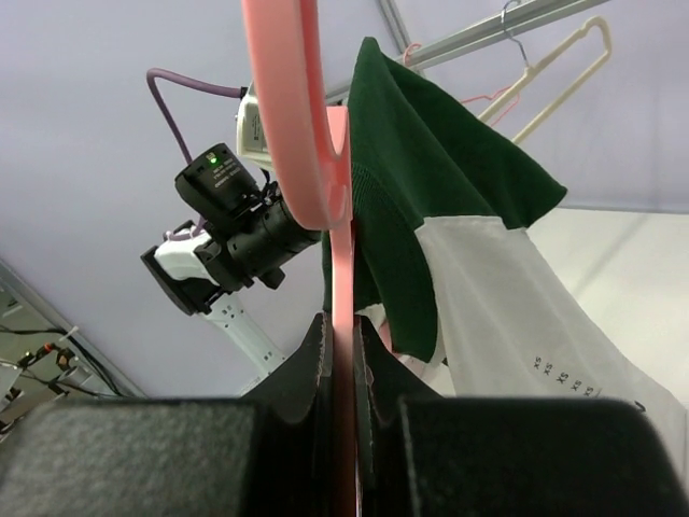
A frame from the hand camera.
the point at column 591, row 187 observed depth: 95.9 cm
the point at column 512, row 29 range from camera: 49.9 cm
camera range to the point at column 208, row 394: 101.4 cm
foreground pick, the point at column 121, row 95 vs the point at column 660, row 22: the point at column 660, row 22
the point at column 307, row 253 camera range: 105.4 cm
